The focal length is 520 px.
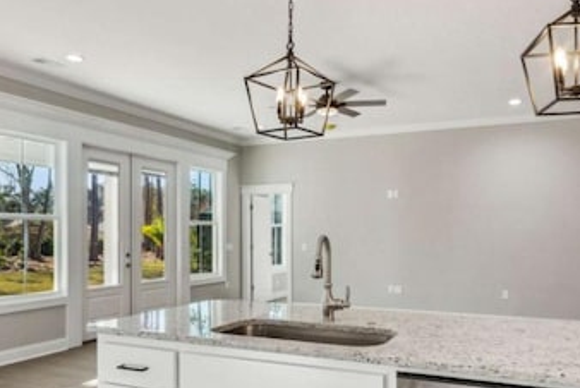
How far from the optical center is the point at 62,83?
557 cm

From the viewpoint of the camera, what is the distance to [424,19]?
3.79 meters

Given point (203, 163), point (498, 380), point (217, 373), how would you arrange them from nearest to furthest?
point (498, 380) → point (217, 373) → point (203, 163)

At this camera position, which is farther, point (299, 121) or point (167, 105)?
point (167, 105)

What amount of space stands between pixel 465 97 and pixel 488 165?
144cm

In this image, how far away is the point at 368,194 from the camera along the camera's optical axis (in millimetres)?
7681

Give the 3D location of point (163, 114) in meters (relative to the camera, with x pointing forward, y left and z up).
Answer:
(6.96, 1.62, 1.02)

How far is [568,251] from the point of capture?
6.42m

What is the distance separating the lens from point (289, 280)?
8.18 metres

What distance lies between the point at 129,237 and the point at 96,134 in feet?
4.24

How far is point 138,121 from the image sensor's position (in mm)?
6634

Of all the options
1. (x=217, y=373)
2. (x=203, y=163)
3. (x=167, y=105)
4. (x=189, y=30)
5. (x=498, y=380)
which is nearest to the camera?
(x=498, y=380)

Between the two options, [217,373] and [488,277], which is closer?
[217,373]

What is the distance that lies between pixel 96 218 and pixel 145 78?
5.95ft

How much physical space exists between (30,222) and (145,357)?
3.93 metres

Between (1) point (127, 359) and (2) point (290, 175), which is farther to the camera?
(2) point (290, 175)

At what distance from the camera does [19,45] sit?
14.7 feet

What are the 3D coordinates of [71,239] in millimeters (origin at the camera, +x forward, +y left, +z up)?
(5657, 2313, -499)

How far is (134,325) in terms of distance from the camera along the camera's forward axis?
6.99 ft

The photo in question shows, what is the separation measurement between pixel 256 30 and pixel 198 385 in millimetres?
2921

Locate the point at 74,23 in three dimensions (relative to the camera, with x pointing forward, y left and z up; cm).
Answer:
(399, 157, 124)

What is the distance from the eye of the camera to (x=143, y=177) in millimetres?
6692

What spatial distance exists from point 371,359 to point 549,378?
0.51 m
